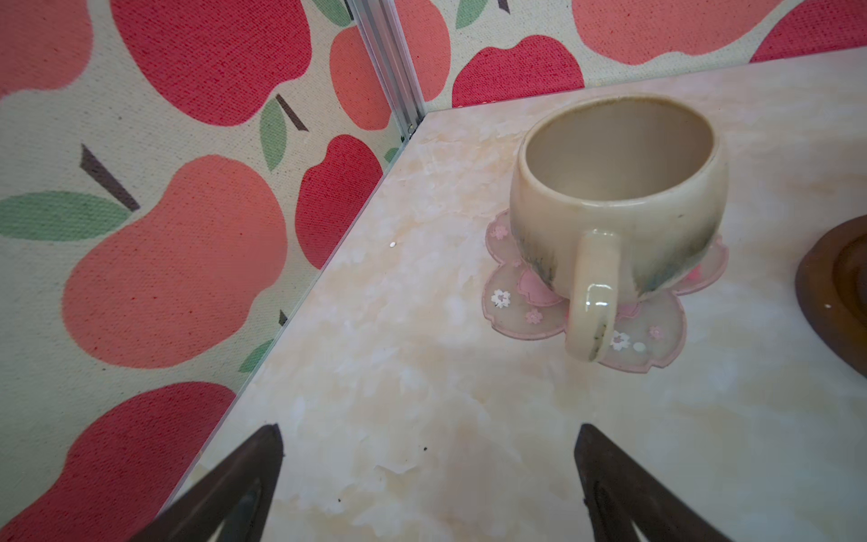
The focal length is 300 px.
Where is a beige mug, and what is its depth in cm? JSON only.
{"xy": [621, 179], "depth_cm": 19.1}
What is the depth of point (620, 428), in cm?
15.5
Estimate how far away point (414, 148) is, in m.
0.405
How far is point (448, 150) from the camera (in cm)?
37.4
